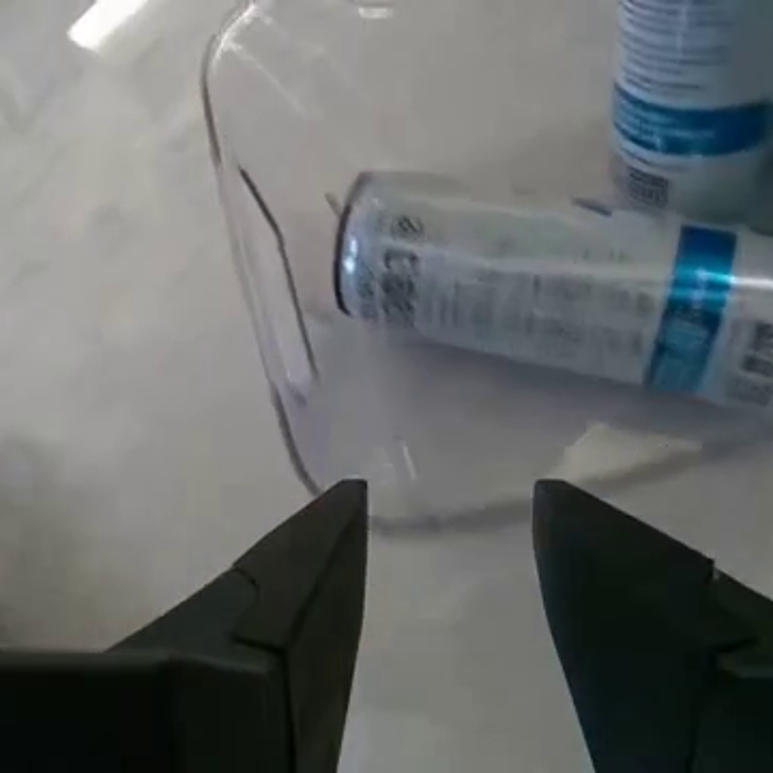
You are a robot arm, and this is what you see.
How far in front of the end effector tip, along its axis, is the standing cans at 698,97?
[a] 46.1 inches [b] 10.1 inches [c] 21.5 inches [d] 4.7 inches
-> [d]
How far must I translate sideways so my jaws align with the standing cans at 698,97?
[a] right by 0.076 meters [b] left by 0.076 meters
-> [a]
